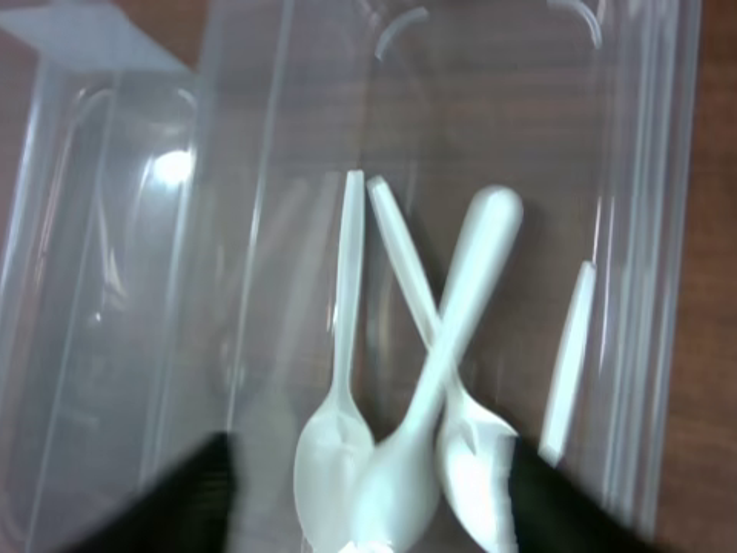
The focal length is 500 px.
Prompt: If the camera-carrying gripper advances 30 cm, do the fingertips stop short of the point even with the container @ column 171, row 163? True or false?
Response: False.

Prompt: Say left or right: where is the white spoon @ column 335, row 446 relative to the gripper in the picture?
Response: Left.

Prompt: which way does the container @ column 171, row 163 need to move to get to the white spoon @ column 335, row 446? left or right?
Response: Right.

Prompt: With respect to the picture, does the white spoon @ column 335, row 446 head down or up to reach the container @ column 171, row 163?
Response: Up.

